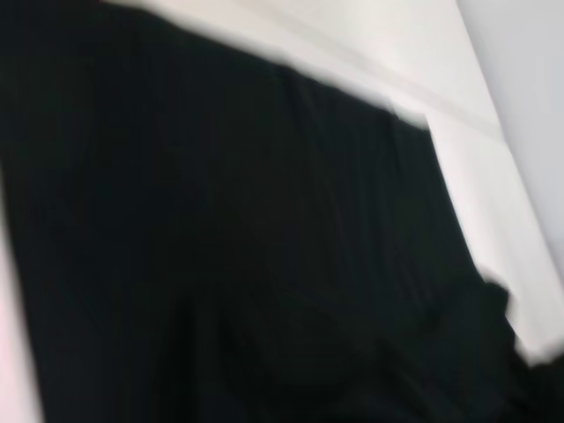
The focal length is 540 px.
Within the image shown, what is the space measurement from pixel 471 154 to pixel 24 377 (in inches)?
26.43

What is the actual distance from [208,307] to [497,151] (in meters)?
0.70

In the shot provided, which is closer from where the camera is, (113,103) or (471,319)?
(113,103)

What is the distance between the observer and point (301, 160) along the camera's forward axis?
0.42 m

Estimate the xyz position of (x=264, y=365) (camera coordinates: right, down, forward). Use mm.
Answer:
(-6, 88, 315)

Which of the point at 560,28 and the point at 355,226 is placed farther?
the point at 560,28

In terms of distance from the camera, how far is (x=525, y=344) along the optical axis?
64.9 centimetres

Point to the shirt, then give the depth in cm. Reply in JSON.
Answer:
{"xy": [230, 246], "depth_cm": 33.0}

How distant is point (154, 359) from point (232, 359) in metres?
0.05

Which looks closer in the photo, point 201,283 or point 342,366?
point 201,283

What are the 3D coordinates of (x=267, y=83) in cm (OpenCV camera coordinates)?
(-0.7, -10.4, 42.7)

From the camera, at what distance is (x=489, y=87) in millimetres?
954

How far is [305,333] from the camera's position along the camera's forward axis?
35.1cm

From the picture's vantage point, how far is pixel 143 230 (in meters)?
0.28

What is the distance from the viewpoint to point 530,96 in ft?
2.98

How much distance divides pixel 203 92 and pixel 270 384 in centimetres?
19.4

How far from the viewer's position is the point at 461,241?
24.09 inches

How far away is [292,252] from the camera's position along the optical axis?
1.223 ft
